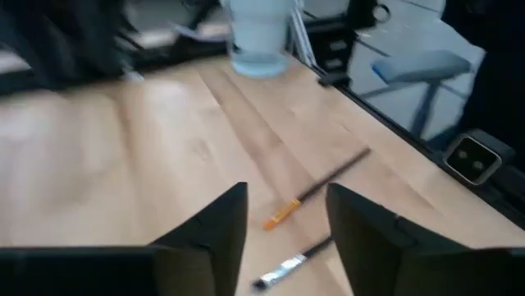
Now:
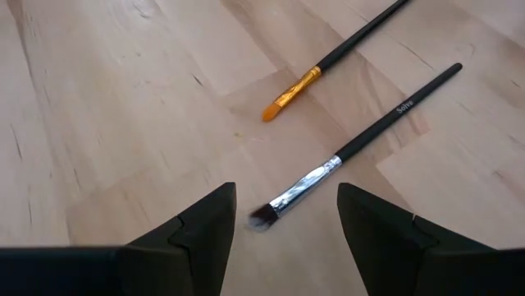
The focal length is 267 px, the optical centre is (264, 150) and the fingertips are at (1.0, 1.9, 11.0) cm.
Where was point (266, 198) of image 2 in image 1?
[260, 273]
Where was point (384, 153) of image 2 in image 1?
[331, 255]
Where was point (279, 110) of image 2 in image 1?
[275, 224]
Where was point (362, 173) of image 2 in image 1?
[318, 266]
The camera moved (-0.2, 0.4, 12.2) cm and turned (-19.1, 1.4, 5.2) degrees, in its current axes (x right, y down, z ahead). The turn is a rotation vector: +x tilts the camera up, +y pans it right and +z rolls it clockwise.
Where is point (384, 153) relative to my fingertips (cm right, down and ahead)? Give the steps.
In image 1: (331, 255)
Lens distortion: small
Corrected for the turn = (331, 255) rotated by (19.1, -1.4, -5.2) degrees = (325, 155)
Parallax in x = 325 - 384 = -59 px
Pixels from centre = 325 - 264 = 61 px
Depth = (focal length · move right - pixels from centre · move ahead) / parallax = (267 · (-0.2) - 61 · 12.2) / (-59) = (-53.4 - 744.2) / (-59) = -797.6 / (-59) = 13.5 cm
Right of the camera = (x - centre x) · depth / focal length = (384 - 264) · 13.5 / 267 = 6.1 cm
Down from the camera = (y - centre y) · depth / focal length = (153 - 150) · 13.5 / 267 = 0.2 cm
From the fingertips = (right, down, depth) - fingertips = (6.1, 0.2, 13.5) - (1.0, 1.9, 11.0) = (5.1, -1.7, 2.5) cm
If I closed now, would that point be between the fingertips? no
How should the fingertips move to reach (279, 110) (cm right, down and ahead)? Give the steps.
In image 1: (275, 224)
Lens distortion: small
Corrected for the turn = (275, 224) rotated by (19.1, -1.4, -5.2) degrees = (271, 132)
Parallax in y = 132 - 110 = 22 px
Pixels from centre = 132 - 150 = -18 px
Depth = (focal length · move down - pixels from centre · move ahead) / parallax = (267 · 0.4 - (-18) · 12.2) / 22 = (106.8 - (-219.6)) / 22 = 326.4 / 22 = 14.8 cm
Right of the camera = (x - centre x) · depth / focal length = (279 - 264) · 14.8 / 267 = 0.8 cm
Down from the camera = (y - centre y) · depth / focal length = (110 - 150) · 14.8 / 267 = -2.2 cm
From the fingertips = (right, down, depth) - fingertips = (0.8, -2.2, 14.8) - (1.0, 1.9, 11.0) = (-0.2, -4.1, 3.8) cm
If I closed now, would that point be between the fingertips? no
